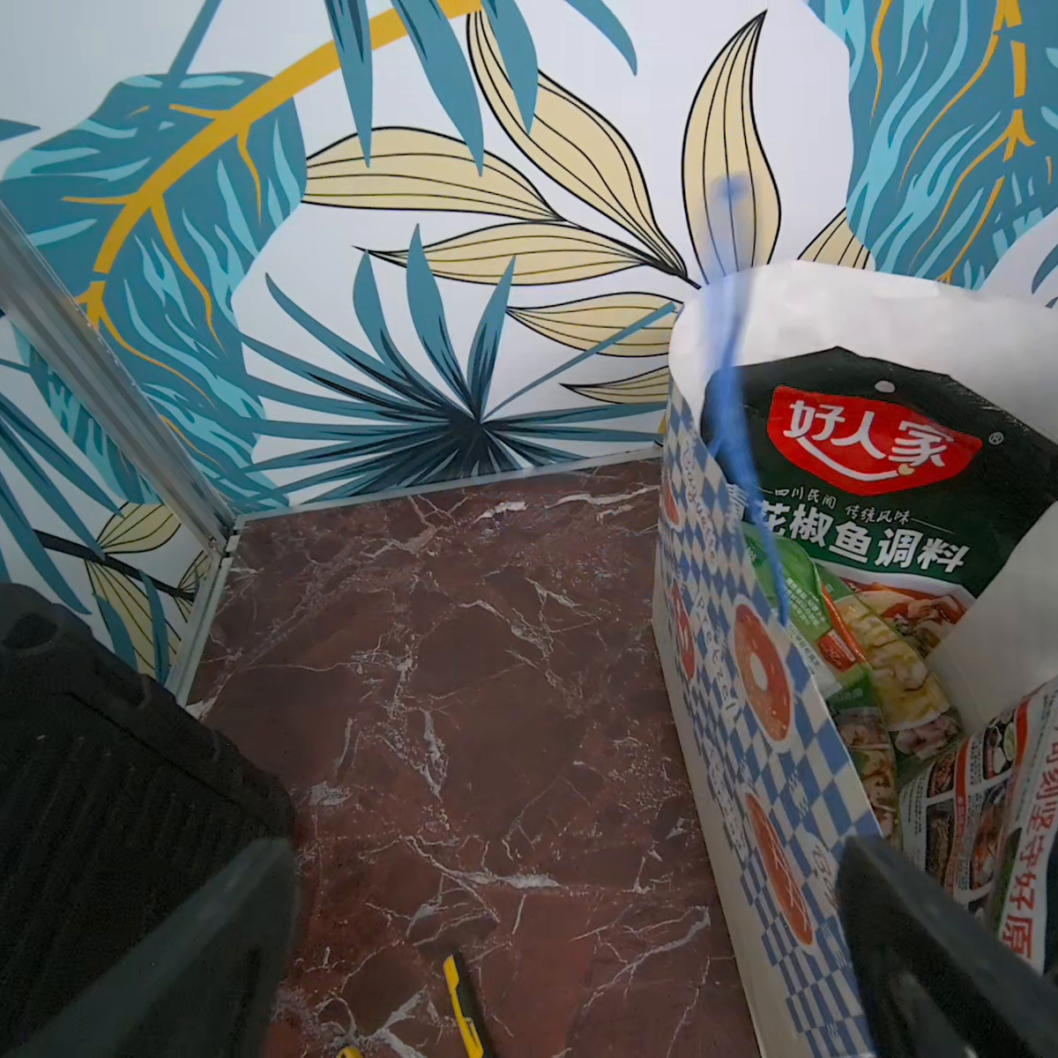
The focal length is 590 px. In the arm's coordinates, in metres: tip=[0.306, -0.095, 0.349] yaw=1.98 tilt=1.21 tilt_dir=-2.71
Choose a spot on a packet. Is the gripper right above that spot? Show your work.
Packet: pixel (909, 482)
Spot straight below the gripper: (598, 1038)
Error right in the picture ≈ 0.185 m
Error up in the picture ≈ 0.214 m
Picture right, in the arm's axes = (cos(yaw), sin(yaw)) = (cos(1.98), sin(1.98)) = (-0.398, 0.917)
Picture up, in the arm's axes = (-sin(yaw), cos(yaw)) = (-0.917, -0.398)
Move = error right × picture right + error up × picture up = 0.185 × (-0.398, 0.917) + 0.214 × (-0.917, -0.398) = (-0.270, 0.084) m
Goal = tip + move = (0.306, -0.095) + (-0.270, 0.084) = (0.036, -0.011) m
Length of the move = √((-0.270)² + 0.084²) = 0.283 m
Lined up (within 0.02 m)? 0.283 ≥ 0.02, so no
